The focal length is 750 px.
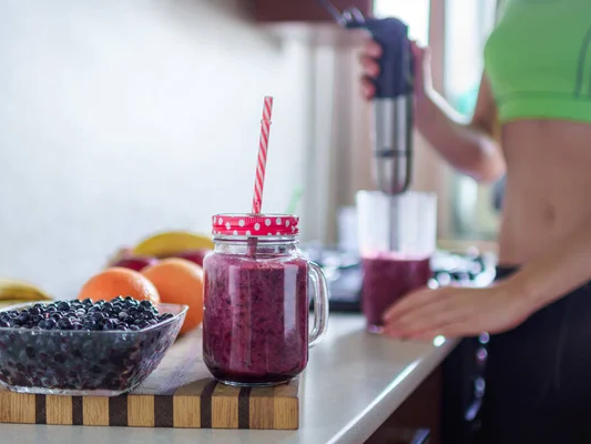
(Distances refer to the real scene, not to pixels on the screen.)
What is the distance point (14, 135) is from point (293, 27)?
1.08 meters

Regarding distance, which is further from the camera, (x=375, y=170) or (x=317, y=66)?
(x=317, y=66)

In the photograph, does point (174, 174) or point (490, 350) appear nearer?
point (490, 350)

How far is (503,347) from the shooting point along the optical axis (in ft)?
4.04

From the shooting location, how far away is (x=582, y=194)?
4.03ft

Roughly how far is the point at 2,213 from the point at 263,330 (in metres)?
0.58

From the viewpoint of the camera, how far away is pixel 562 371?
1.15 meters

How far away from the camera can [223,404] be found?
71 centimetres

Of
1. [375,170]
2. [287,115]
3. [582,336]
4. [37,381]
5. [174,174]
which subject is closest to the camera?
[37,381]

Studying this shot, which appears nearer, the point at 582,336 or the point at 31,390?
the point at 31,390

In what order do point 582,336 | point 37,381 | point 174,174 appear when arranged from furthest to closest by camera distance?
1. point 174,174
2. point 582,336
3. point 37,381

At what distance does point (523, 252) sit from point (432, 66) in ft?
6.77

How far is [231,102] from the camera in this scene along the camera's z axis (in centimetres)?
202

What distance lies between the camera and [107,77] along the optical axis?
55.6 inches

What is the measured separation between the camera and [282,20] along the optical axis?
204cm

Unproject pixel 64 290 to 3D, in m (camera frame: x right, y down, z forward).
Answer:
(-0.41, 0.12, 1.32)

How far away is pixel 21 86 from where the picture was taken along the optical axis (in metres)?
1.16

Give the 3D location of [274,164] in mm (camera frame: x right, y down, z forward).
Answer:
(-67, -180, 2376)

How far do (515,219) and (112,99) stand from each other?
2.56 ft

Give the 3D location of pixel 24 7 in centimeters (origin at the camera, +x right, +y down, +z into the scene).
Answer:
(-42, -33, 116)

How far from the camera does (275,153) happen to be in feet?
7.82

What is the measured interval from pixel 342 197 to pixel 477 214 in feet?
2.06

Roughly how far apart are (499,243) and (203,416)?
85 centimetres
